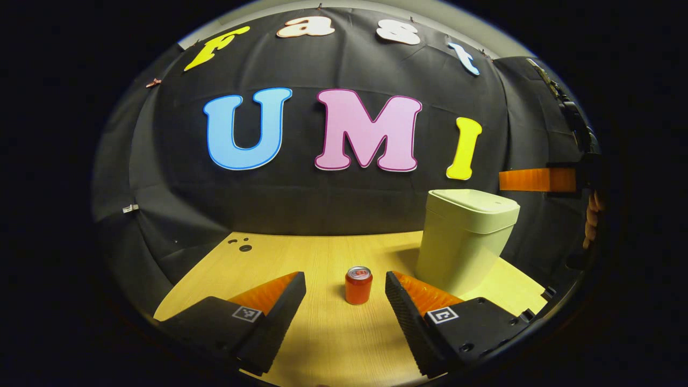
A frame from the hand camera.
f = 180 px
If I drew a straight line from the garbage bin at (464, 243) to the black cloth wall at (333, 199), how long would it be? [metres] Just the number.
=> 0.454
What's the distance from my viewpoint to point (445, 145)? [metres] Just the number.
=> 0.545
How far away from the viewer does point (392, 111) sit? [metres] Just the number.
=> 0.495
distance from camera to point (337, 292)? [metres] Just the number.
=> 0.396
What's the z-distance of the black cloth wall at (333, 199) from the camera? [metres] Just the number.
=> 0.614
